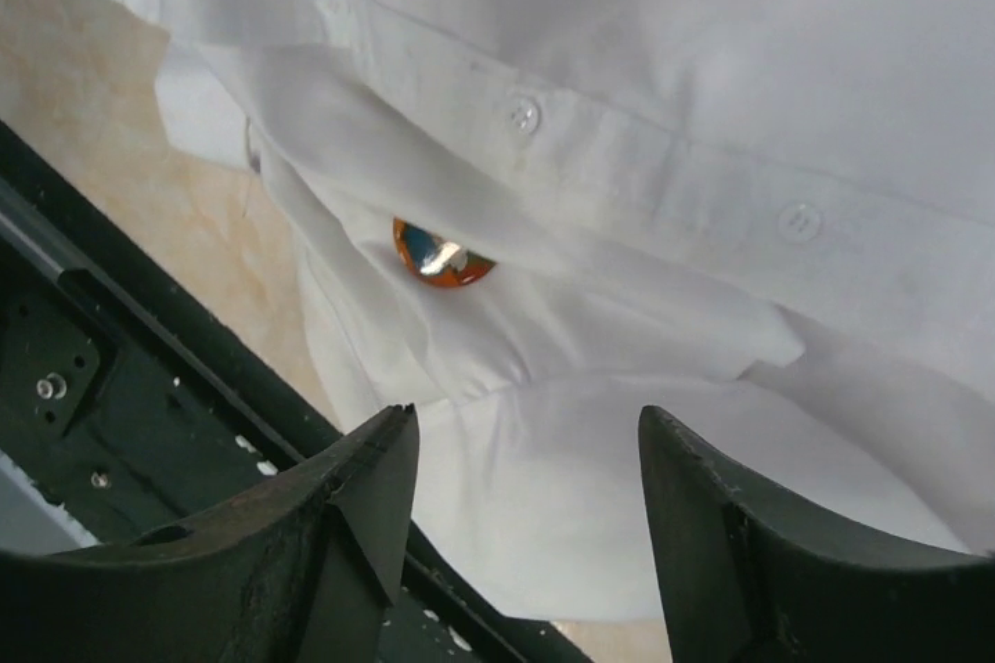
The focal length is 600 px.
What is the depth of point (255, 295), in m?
0.277
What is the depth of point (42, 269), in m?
0.299
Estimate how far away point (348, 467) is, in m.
0.101
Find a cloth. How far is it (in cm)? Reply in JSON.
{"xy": [774, 133], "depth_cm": 17.4}
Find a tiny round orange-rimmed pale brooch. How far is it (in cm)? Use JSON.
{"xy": [447, 267], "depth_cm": 23.8}
